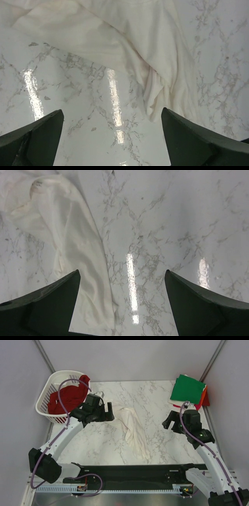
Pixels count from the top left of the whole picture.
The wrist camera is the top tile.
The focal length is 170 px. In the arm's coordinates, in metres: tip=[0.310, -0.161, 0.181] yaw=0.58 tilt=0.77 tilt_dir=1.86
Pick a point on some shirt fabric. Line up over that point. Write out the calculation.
Shirt fabric: at (137, 47)
Where the gripper would land: (86, 88)
Offset right in the picture ~ 0.090 m
Offset up in the picture ~ 0.074 m
Picture right, in the arm's axes = (cos(yaw), sin(yaw)) = (cos(0.58), sin(0.58)) = (0.836, 0.548)
Picture up, in the arm's axes = (-sin(yaw), cos(yaw)) = (-0.548, 0.836)
Move = offset right * picture right + offset up * picture up = 0.090 * (0.836, 0.548) + 0.074 * (-0.548, 0.836) = (0.035, 0.111) m
Target = tip + move = (0.310, -0.161) + (0.035, 0.111) = (0.345, -0.050) m
Length of the move = sqrt(0.035**2 + 0.111**2) = 0.116 m
Lined up already (within 0.02 m)? 0.116 >= 0.02, so no
